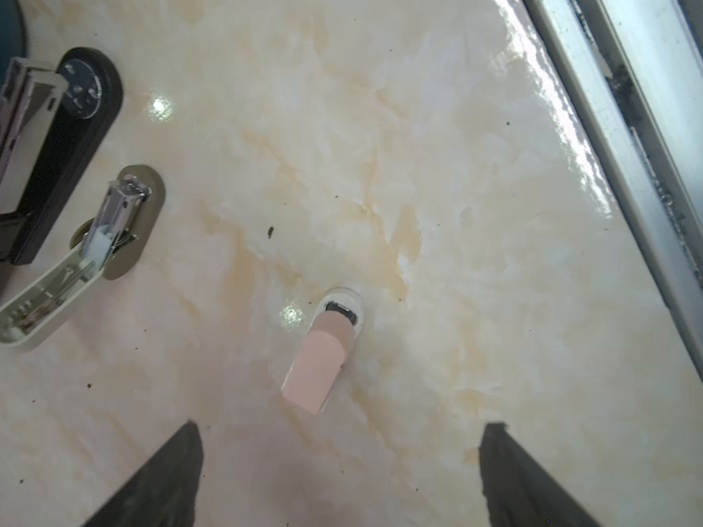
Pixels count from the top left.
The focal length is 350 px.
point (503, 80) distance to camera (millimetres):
155
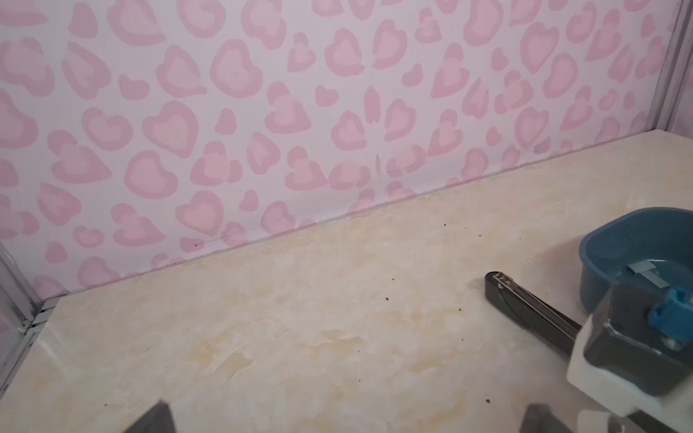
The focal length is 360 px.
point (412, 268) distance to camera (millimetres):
484
